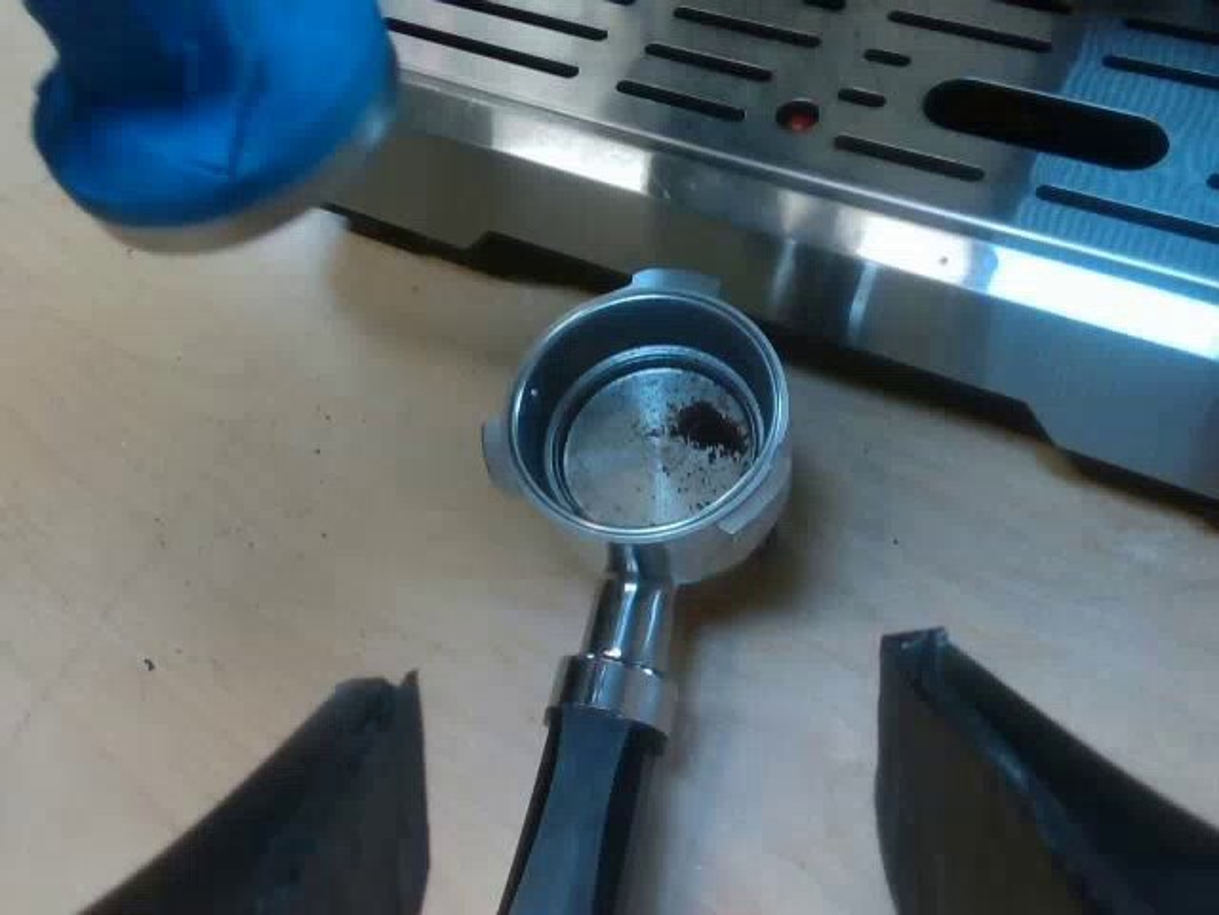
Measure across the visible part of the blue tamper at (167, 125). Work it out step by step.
Actual span: about 4.8 cm
Edge pixels: (33, 125), (387, 125)
Apparent span = 387 - 33 = 354 px
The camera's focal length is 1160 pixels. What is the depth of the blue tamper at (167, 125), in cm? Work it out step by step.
Distance = focal length * actual span / apparent span = 1160 * 4.8 / 354 = 15.7 cm
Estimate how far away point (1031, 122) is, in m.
0.283
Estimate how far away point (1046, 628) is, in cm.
26.7
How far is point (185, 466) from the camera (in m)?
0.330
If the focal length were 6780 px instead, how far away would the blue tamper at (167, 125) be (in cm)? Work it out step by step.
Distance = focal length * actual span / apparent span = 6780 * 4.8 / 354 = 91.9 cm
